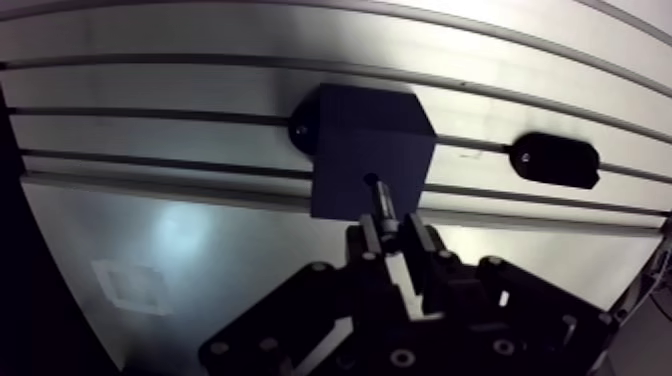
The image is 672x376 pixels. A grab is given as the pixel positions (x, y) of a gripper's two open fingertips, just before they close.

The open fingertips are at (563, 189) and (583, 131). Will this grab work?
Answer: Yes

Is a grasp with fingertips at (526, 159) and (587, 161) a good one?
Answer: No

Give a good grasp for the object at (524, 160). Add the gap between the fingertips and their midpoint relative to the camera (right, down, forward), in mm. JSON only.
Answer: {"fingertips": [[548, 191], [568, 125]], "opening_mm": 73, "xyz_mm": [219, -29, 306]}

